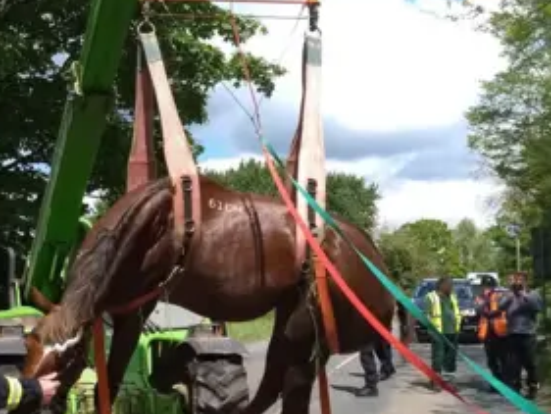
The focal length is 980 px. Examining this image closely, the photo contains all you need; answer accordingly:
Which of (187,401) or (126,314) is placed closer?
(126,314)

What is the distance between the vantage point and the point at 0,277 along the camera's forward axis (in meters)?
22.1

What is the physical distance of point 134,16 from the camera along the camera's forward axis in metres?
5.37

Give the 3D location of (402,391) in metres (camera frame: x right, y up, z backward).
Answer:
(2.00, -2.92, -15.77)

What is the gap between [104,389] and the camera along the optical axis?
5.03 metres

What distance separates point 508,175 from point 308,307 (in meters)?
28.4

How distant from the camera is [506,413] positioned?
1258 centimetres

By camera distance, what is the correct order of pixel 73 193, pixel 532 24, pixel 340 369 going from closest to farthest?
pixel 73 193 < pixel 532 24 < pixel 340 369

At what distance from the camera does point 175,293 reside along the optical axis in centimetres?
491

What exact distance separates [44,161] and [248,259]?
16.4 metres

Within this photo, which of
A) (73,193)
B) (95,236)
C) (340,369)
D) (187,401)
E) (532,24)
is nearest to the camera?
(95,236)

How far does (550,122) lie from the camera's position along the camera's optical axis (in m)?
25.3

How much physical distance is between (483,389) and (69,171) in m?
10.6

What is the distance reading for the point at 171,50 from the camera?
1777 cm

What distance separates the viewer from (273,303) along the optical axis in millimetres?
5109

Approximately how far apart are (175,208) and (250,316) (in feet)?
2.36

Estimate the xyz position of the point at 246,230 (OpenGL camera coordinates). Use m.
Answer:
(-0.15, -0.12, -4.96)

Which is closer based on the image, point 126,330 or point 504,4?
point 126,330

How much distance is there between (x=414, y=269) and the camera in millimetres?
59126

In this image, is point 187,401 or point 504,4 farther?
point 504,4

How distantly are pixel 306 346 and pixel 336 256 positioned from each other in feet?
1.63

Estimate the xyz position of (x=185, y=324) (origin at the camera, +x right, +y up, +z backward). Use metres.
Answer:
(-0.92, -1.21, -9.98)

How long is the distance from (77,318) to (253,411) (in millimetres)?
1508
